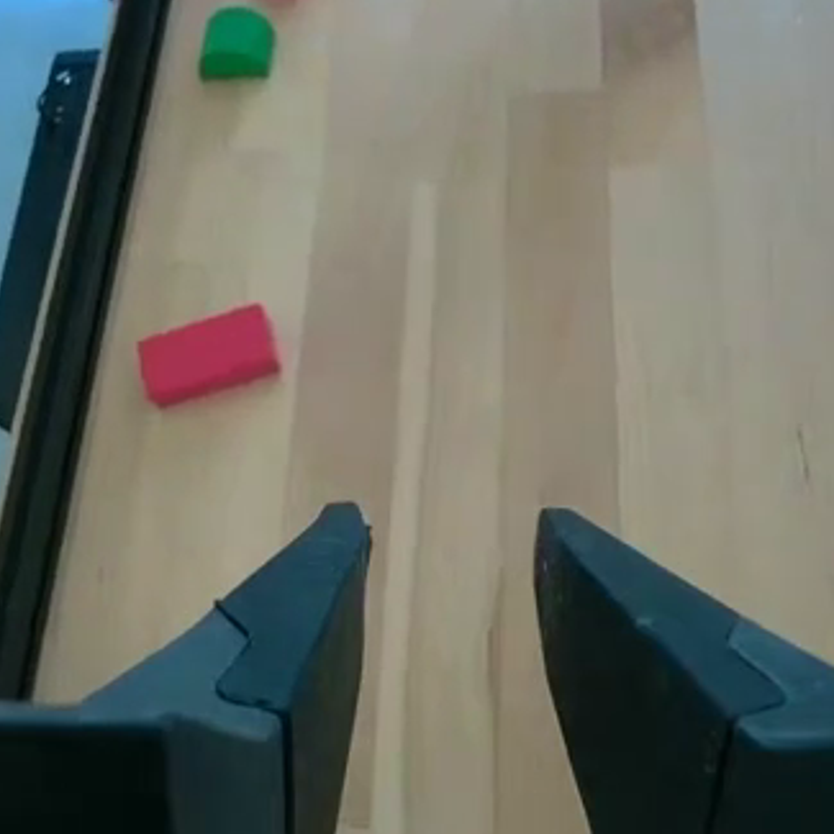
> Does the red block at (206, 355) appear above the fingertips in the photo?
yes
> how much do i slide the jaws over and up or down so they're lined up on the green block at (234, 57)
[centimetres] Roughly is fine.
9 left, then 8 up
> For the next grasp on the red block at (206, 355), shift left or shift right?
left
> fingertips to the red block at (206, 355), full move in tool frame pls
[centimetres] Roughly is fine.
9 left, then 5 down, then 27 forward
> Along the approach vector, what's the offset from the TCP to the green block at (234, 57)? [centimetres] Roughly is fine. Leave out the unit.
38
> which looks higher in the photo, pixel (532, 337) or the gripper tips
pixel (532, 337)
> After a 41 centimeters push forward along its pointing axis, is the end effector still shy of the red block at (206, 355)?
no
